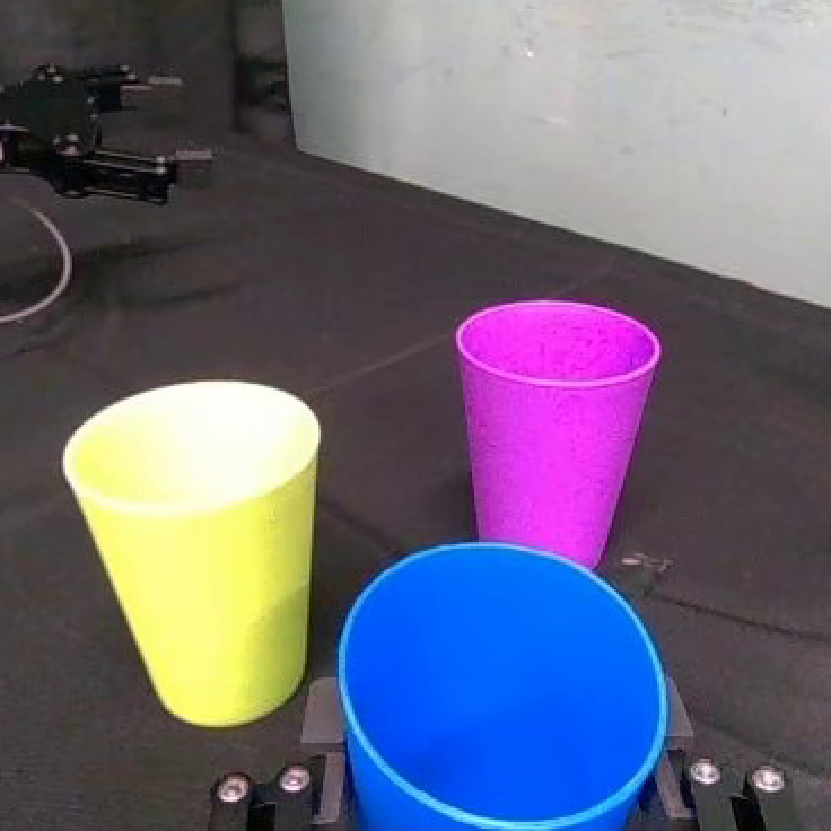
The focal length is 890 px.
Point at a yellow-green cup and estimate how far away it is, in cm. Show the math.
Pixel: (193, 475)
Endpoints: (165, 387), (293, 691)
Size in the image = √((293 - 165)² + (691 - 387)²) = 330 px
Real size ≈ 9.3 cm
Distance from the camera = focal length · real size / size in the image = 890 · 9.3 / 330 = 25.1 cm
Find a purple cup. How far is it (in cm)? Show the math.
Pixel: (579, 400)
Endpoints: (467, 403), (633, 446)
Size in the image = √((633 - 467)² + (446 - 403)²) = 171 px
Real size ≈ 5.3 cm
Distance from the camera = focal length · real size / size in the image = 890 · 5.3 / 171 = 27.6 cm
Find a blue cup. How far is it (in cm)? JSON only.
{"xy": [504, 689], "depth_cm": 18.9}
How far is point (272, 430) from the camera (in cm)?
25.0
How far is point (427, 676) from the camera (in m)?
0.19
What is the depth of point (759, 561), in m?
0.31
